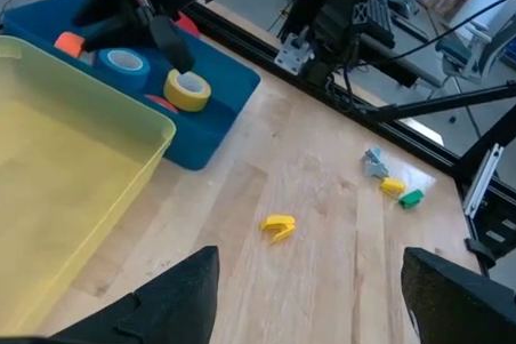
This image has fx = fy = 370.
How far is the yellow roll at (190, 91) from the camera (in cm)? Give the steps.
True size: about 5.9 cm
Opposite edges: (165, 83), (208, 98)
Size in the image = sqrt((208 - 165)^2 + (98 - 83)^2) = 46 px
Depth = focal length * true size / size in the image = 370 * 5.9 / 46 = 47.5 cm
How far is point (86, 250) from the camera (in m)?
0.278
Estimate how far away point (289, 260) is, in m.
0.415
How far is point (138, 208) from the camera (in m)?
0.370
